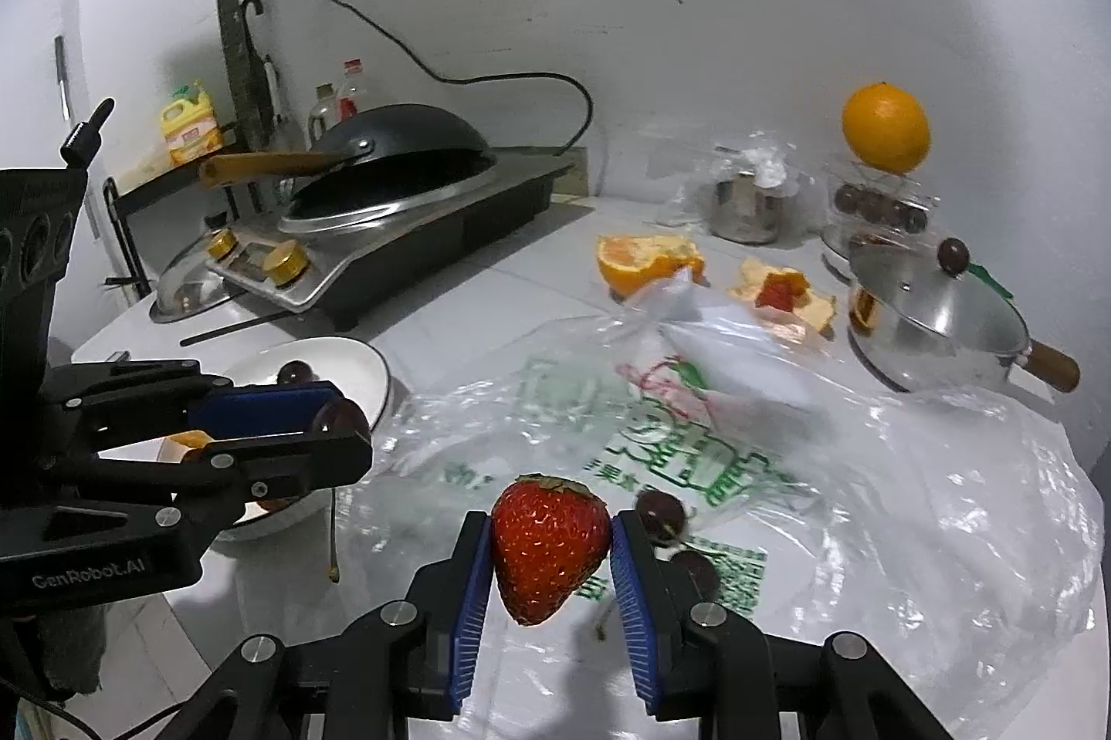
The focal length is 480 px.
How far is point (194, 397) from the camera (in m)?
0.14
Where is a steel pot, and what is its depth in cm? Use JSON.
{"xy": [928, 324], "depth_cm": 24.8}
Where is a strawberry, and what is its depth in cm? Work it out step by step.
Location: (550, 526)
Edge pixels: (496, 501), (582, 582)
Size in pixels = √((582 − 496)² + (582 − 501)²) = 118 px
Physical size ≈ 3.0 cm
Depth = focal length × physical size ÷ size in pixels = 480 × 3.0 ÷ 118 = 12.2 cm
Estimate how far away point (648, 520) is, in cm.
21.2
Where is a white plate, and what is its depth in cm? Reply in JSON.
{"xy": [345, 363], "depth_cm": 32.8}
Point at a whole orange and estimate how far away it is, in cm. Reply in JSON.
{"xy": [885, 126], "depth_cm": 29.6}
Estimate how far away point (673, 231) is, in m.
0.54
